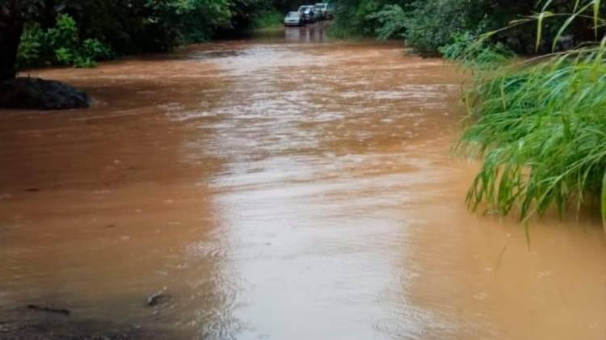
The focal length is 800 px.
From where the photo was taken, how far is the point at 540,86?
21.7 ft

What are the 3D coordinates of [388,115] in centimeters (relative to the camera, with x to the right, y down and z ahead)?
(121, -77, 1132)

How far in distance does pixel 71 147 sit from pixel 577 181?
20.3 ft

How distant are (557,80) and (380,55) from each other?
18436 millimetres

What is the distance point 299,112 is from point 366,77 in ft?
18.5

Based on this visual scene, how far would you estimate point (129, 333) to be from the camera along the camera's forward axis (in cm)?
389

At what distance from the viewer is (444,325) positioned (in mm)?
3934

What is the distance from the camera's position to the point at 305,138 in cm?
963

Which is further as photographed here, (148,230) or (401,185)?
(401,185)

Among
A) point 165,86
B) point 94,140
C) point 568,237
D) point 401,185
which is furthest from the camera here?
point 165,86

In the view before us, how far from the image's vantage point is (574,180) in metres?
5.43

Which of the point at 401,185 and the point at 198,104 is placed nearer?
the point at 401,185

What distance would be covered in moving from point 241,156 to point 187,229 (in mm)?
2888

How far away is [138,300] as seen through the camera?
4363mm

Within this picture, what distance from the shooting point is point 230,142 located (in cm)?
952

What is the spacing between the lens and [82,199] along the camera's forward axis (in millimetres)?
6758

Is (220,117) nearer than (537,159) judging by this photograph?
No

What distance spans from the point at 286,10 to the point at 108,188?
62.7 meters

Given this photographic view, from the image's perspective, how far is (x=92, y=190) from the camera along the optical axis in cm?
710

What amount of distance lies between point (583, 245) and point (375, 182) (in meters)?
2.27

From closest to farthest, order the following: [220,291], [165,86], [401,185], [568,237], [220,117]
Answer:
1. [220,291]
2. [568,237]
3. [401,185]
4. [220,117]
5. [165,86]

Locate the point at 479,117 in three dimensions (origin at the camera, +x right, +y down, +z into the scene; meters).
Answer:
(1.96, -0.58, 8.87)

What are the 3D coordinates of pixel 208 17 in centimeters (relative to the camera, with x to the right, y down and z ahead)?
(-396, -643, 3356)
